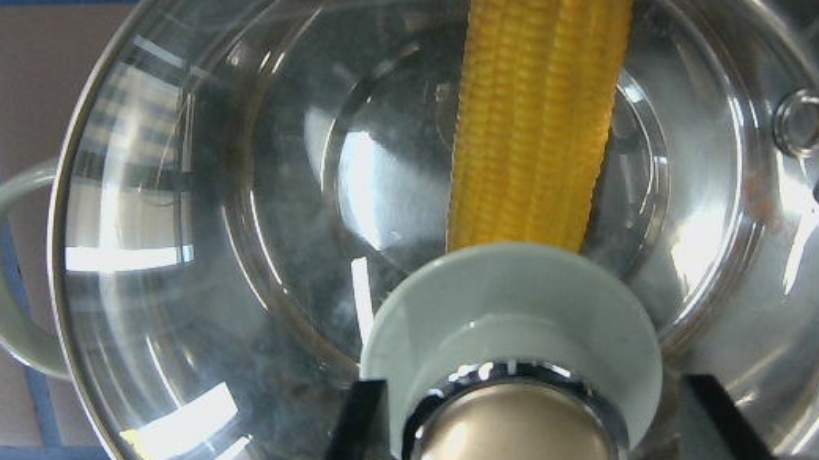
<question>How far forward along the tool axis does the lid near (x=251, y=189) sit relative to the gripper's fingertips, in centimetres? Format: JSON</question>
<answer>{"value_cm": 10.6}</answer>
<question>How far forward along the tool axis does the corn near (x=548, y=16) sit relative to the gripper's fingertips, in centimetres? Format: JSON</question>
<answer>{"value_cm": 5.9}</answer>
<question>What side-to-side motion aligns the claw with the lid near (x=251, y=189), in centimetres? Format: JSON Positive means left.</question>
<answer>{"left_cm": 9.4}</answer>
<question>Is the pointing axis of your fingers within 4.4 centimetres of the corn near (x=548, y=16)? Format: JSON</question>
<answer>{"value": false}</answer>
